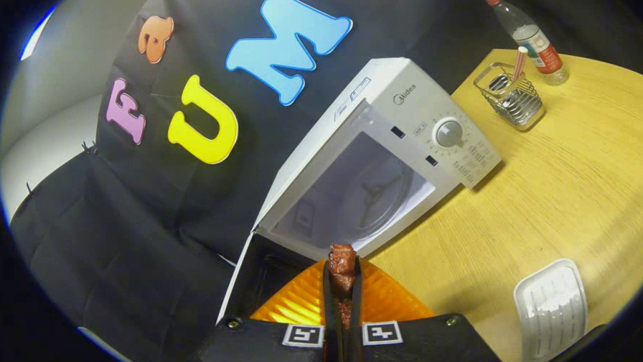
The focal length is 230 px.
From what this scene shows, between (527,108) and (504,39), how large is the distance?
42.6 centimetres

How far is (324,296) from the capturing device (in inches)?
3.93

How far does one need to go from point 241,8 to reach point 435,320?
2.882ft

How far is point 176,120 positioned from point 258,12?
55.0cm

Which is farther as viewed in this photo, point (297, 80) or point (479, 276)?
point (297, 80)

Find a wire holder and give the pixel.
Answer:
(511,96)

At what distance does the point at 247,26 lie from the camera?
558mm

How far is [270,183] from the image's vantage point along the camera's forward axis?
2.807 ft

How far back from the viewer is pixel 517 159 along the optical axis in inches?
10.79

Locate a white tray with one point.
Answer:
(552, 310)

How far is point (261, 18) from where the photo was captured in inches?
21.20

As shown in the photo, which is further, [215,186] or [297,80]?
[215,186]

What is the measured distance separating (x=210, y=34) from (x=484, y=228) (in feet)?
3.10

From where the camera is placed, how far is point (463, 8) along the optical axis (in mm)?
378

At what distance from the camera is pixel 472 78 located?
0.49m

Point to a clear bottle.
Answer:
[529,39]

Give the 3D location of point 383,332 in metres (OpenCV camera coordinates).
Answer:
(0.020, 0.062, 0.065)

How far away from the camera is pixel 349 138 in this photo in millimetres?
317

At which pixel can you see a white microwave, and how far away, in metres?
[411, 117], 0.261 metres

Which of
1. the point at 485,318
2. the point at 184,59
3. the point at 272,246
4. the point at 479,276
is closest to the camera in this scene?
the point at 485,318

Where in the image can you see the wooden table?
(580,188)

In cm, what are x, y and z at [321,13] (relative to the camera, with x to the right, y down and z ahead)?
(-1.3, -54.2, 50.4)
